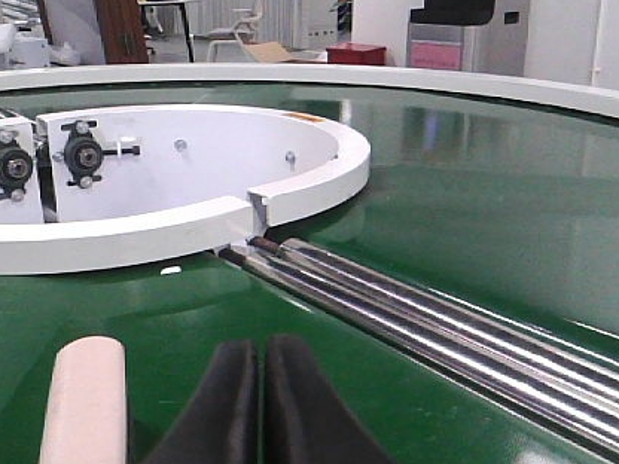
How far into the scene is the point at (508, 418), counting from the camera in meters? Answer: 0.443 metres
Depth estimate for the point at (363, 220), please. Report lengths in meters. Answer: 0.776 metres
Is it the point at (165, 69) or the point at (430, 463) that's closer to the camera? Answer: The point at (430, 463)
